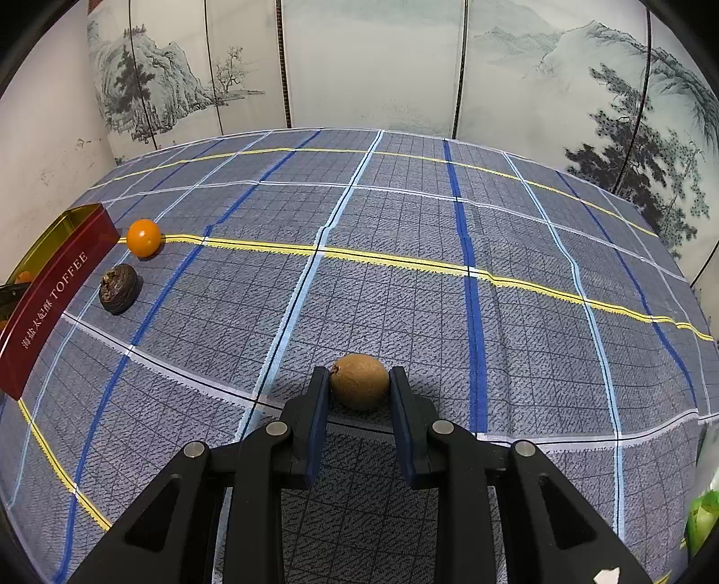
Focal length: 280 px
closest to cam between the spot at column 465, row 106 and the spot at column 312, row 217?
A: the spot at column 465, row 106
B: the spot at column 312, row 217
B
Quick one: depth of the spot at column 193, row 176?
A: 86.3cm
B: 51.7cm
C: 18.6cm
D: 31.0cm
D
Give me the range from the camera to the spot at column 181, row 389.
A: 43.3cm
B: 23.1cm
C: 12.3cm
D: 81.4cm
C
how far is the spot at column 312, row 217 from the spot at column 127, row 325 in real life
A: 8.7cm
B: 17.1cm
B
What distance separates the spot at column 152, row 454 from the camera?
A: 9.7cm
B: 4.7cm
A
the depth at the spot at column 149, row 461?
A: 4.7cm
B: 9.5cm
B
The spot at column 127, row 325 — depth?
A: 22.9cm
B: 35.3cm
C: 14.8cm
C
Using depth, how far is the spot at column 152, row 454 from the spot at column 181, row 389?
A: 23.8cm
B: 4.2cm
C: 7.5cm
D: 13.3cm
B
